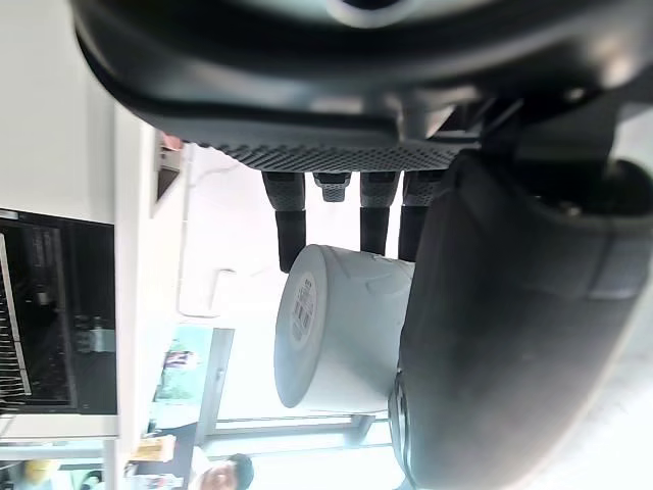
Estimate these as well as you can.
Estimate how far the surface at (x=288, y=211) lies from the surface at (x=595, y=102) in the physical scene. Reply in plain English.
distance from the surface at (x=595, y=102) to the surface at (x=288, y=211) is roughly 4.6 in
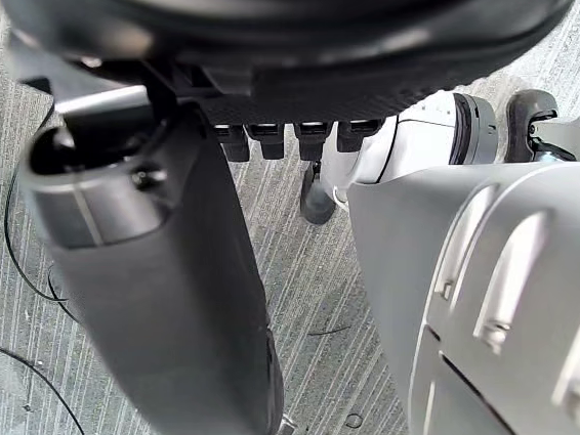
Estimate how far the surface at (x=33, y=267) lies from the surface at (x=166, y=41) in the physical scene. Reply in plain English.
distance from the surface at (x=166, y=41) to the surface at (x=33, y=267) is roughly 34.1 in
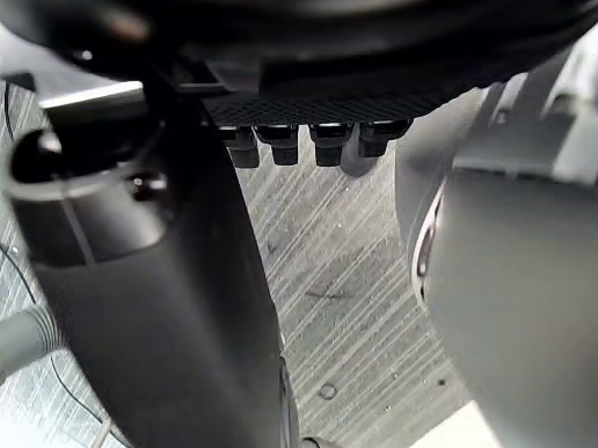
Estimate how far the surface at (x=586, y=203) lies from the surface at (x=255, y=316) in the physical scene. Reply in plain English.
distance from the surface at (x=255, y=316) to the surface at (x=586, y=203) is roughly 3.2 in
